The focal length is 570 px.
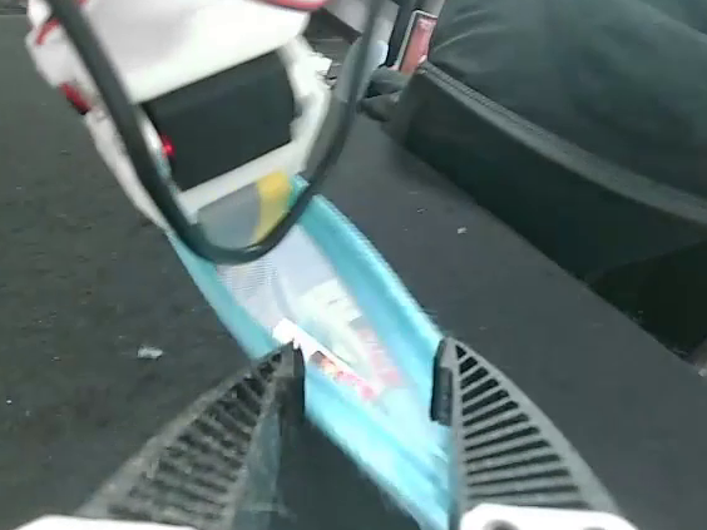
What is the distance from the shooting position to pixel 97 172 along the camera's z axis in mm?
401

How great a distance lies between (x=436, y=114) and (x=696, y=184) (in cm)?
24.3

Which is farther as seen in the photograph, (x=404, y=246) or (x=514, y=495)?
(x=404, y=246)

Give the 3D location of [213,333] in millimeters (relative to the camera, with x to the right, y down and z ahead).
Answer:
(-82, 40, 333)

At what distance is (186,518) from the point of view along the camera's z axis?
8.0 cm

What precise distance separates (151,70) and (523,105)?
470 mm

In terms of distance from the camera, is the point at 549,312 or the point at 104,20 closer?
the point at 104,20

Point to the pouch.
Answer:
(357,303)

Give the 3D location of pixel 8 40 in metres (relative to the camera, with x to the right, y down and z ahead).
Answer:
(-0.297, -0.193, 0.485)

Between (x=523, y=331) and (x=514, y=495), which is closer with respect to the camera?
(x=514, y=495)

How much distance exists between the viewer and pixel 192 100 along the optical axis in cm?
14.6

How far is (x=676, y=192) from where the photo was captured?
519 mm

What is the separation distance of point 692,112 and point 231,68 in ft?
1.574

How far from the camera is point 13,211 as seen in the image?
1.170 feet

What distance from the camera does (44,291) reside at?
0.321m

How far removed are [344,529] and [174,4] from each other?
24.2 cm

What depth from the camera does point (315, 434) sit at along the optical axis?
0.309 meters

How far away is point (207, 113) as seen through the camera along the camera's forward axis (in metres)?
0.151
